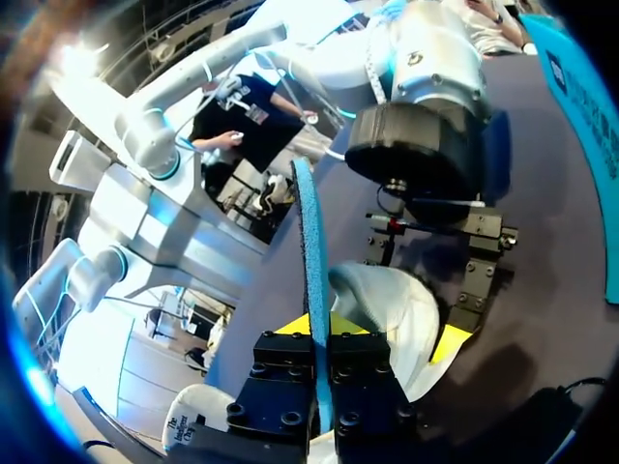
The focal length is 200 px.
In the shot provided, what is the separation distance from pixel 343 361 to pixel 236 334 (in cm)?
45.4

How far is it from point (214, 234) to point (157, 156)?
447 mm

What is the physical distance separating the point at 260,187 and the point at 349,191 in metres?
2.47

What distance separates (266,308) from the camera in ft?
1.26

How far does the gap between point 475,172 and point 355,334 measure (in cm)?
11.7

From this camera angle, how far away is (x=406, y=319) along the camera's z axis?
105 mm

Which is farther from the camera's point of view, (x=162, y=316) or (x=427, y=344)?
(x=162, y=316)

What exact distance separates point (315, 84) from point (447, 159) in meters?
0.32

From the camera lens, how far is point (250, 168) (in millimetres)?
2613

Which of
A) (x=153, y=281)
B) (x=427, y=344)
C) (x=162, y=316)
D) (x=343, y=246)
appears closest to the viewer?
(x=427, y=344)

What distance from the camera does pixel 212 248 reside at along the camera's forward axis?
0.70m

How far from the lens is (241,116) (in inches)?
39.32

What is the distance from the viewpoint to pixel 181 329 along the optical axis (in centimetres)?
208.3

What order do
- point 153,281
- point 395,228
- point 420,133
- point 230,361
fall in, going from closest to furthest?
point 420,133, point 395,228, point 230,361, point 153,281

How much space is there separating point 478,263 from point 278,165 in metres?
1.24

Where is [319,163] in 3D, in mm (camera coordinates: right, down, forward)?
(-11, -226, 596)

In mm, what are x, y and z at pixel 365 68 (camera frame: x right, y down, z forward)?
(45, -183, 159)

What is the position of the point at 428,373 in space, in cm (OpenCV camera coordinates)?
(8.2, 10.6, 11.6)

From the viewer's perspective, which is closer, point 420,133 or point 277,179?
point 420,133

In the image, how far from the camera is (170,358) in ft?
5.80

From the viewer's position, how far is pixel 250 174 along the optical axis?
102.31 inches

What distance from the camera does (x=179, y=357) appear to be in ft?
6.34

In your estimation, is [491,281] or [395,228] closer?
[491,281]
